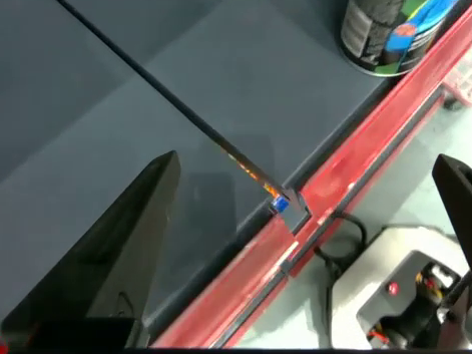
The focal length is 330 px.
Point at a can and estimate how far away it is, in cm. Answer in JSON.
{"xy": [392, 21], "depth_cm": 19.1}
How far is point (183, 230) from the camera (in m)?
0.200
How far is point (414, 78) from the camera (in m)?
0.241
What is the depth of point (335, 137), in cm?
22.3
